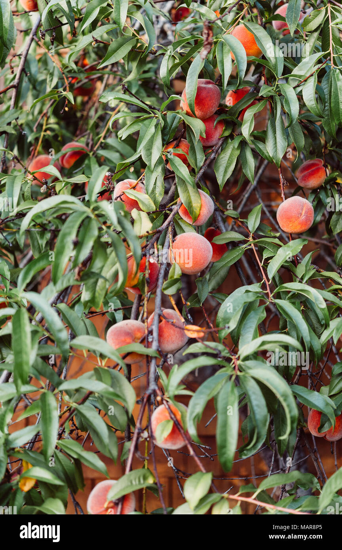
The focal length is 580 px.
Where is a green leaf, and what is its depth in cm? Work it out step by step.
Pixel: (196, 487)
Opposite edges: (189, 503), (206, 472)
Apparent span = √((206 - 189)² + (503 - 472)²) = 35 px
Real span ≈ 4.9 cm
Distance from the camera = focal length × real span / apparent span = 580 × 4.9 / 35 = 81.2 cm
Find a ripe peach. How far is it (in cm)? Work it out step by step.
Pixel: (103, 503)
Opposite edges: (88, 497), (135, 504)
Apparent span = √((135 - 88)² + (504 - 497)²) = 48 px
Real span ≈ 6.8 cm
Distance from the camera = focal length × real span / apparent span = 580 × 6.8 / 48 = 82.2 cm
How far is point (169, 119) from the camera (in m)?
1.11
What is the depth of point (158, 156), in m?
1.03
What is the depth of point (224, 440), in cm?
77.5
